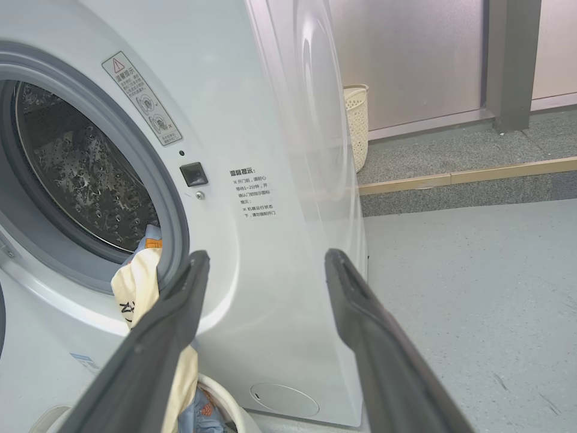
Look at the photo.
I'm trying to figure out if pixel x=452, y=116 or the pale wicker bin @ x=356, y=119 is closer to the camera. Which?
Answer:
the pale wicker bin @ x=356, y=119
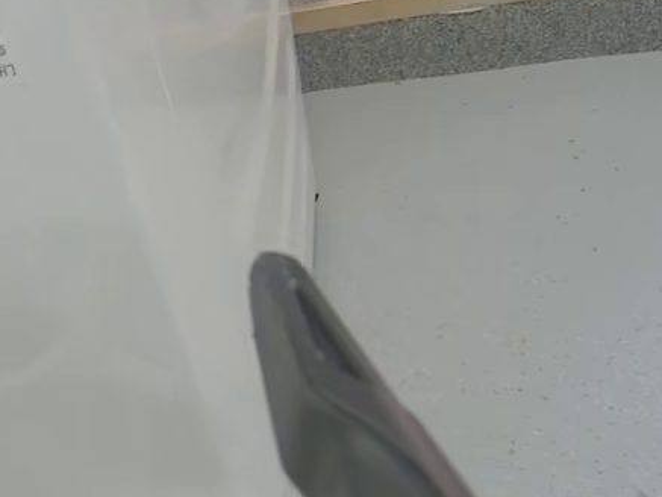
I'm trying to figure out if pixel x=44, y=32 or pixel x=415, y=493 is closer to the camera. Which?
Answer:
pixel x=415, y=493
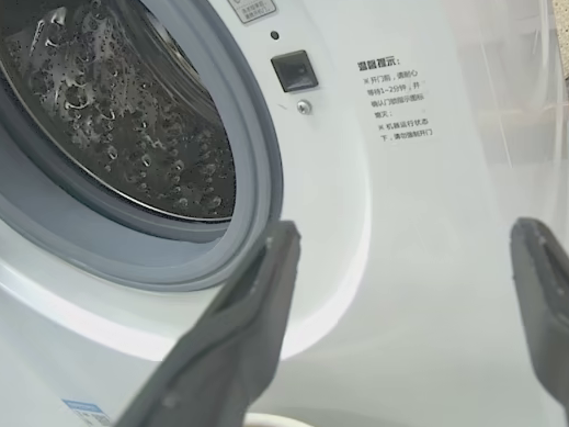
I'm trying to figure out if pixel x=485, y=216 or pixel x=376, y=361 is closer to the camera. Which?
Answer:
pixel x=485, y=216
